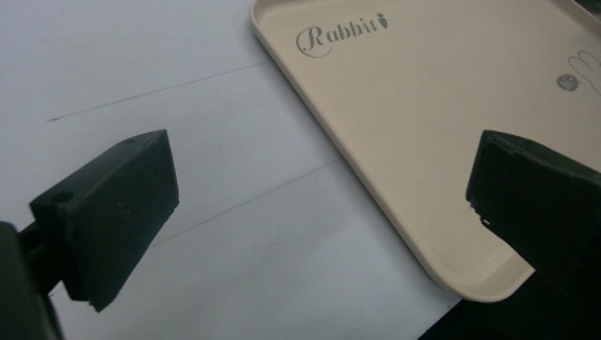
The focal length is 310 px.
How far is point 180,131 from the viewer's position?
0.19 meters

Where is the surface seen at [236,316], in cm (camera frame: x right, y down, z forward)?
(-3.3, 7.4, 15.5)

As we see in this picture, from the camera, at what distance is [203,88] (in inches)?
8.20

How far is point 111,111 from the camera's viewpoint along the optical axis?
0.19 metres

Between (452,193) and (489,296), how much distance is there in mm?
67

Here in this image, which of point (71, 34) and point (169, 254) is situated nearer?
point (169, 254)

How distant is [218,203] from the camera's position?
6.99 inches

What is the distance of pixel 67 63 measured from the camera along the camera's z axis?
194 millimetres

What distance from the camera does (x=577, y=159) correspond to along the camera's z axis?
245mm

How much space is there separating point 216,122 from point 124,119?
5.4cm

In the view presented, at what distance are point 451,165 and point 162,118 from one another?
199 mm

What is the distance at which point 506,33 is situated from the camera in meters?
0.30

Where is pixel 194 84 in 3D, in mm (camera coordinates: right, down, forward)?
(-72, -58, 208)

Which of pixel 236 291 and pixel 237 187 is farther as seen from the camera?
pixel 237 187

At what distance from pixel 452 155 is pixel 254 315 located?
0.17 metres

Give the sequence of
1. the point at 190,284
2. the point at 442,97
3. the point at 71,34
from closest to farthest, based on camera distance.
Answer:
the point at 190,284, the point at 71,34, the point at 442,97

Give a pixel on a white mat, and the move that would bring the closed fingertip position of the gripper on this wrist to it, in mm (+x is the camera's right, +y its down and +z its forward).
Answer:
[176, 70], offset (-90, -64, 102)

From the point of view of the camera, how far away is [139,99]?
19.4 cm
